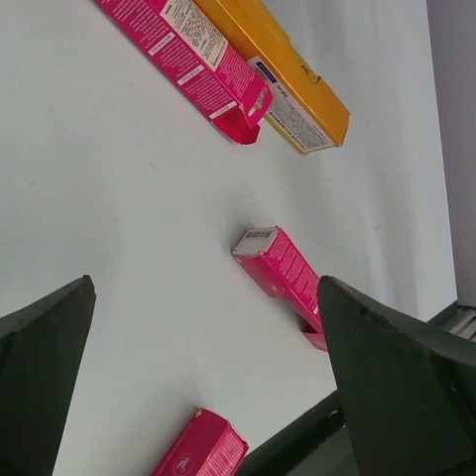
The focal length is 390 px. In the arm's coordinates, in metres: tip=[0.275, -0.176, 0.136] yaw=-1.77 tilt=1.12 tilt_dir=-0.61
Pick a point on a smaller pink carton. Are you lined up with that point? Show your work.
Smaller pink carton: pixel (208, 448)
Where the gripper would land if it went straight down: (78, 283)
Error right in the picture ≈ 0.085 m
Error up in the picture ≈ -0.118 m
Picture right, in the arm's axes = (cos(yaw), sin(yaw)) = (cos(-1.77), sin(-1.77)) = (-0.198, -0.980)
Picture up, in the arm's axes = (-sin(yaw), cos(yaw)) = (0.980, -0.198)
Move = error right * picture right + error up * picture up = 0.085 * (-0.198, -0.980) + (-0.118) * (0.980, -0.198) = (-0.132, -0.060) m
Goal = tip + move = (0.275, -0.176) + (-0.132, -0.060) = (0.143, -0.236) m
Length of the move = sqrt((-0.132)^2 + (-0.060)^2) = 0.145 m
Lined up (within 0.02 m)? 0.145 >= 0.02, so no
